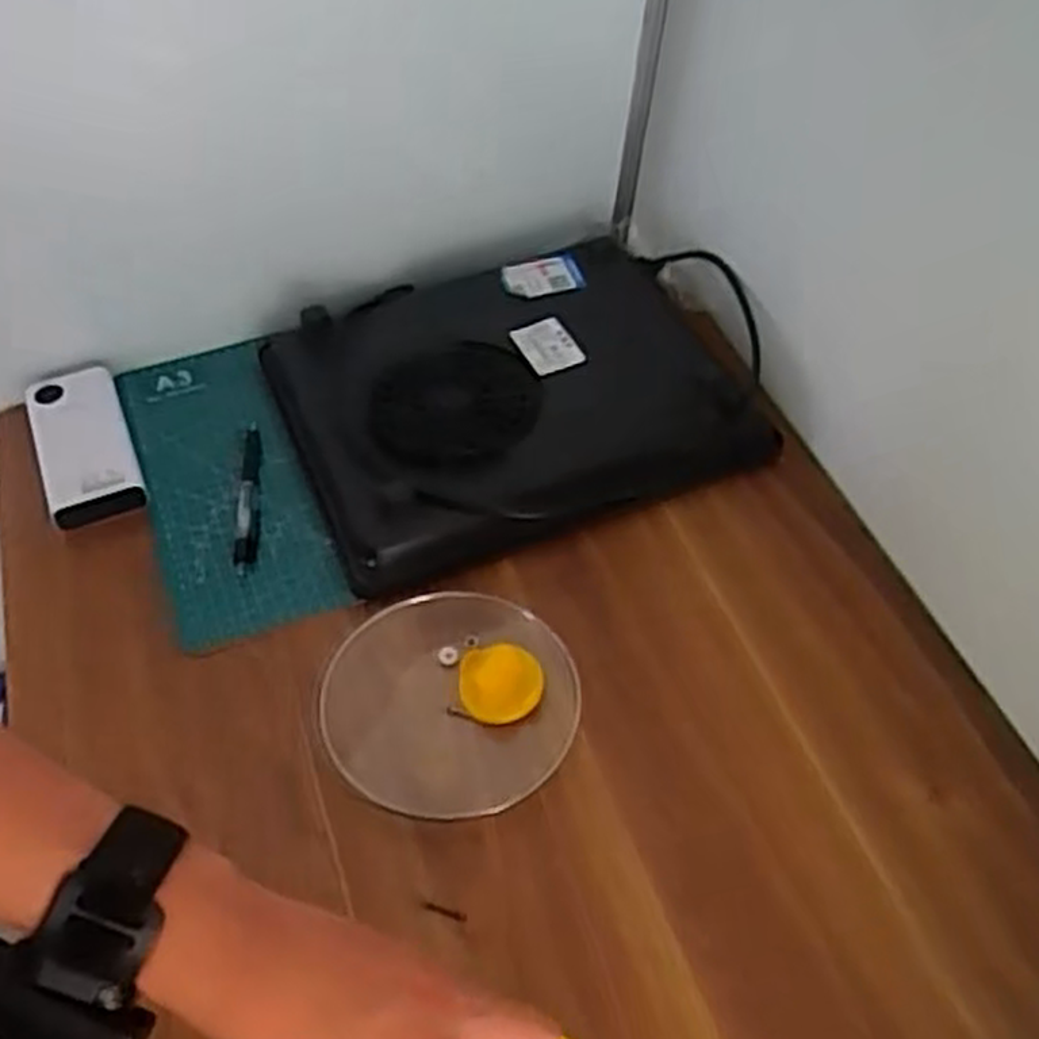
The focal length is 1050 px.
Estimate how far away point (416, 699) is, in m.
0.648
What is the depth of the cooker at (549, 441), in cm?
81.4
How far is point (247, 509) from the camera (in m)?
0.777
